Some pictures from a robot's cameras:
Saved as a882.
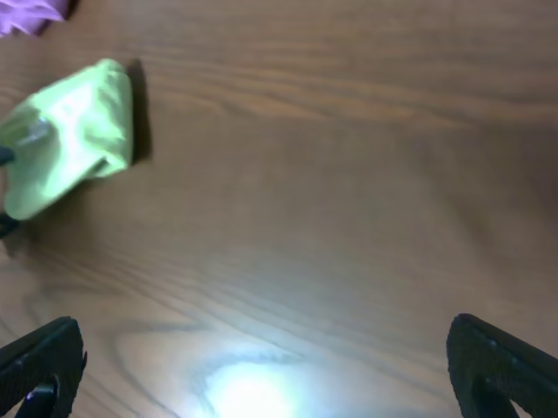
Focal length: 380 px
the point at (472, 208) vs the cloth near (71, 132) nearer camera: point at (472, 208)
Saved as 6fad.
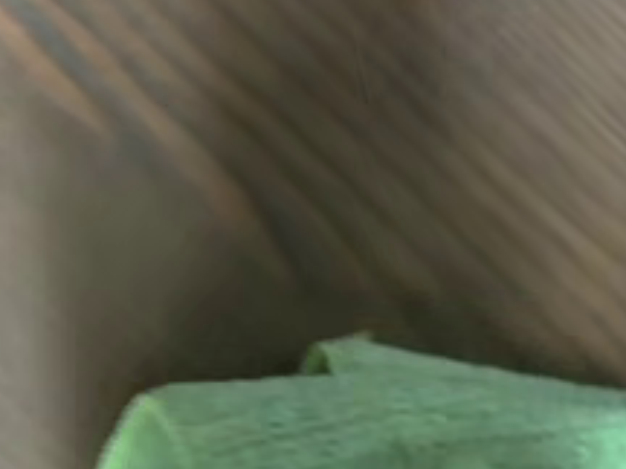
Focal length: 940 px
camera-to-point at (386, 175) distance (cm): 27.2
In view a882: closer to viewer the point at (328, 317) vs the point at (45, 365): point at (45, 365)
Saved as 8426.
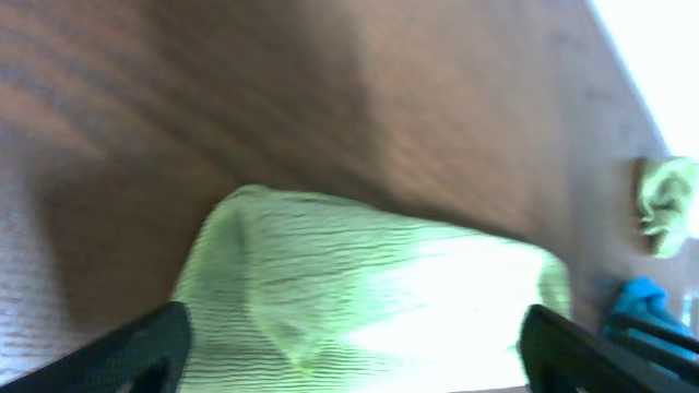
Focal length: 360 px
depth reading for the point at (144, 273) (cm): 13.4
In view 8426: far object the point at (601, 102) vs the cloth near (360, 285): point at (601, 102)
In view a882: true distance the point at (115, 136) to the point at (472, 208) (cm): 29.3
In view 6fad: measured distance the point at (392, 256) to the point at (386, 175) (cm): 2.3
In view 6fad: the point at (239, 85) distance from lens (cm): 25.6
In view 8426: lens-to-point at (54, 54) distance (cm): 11.6
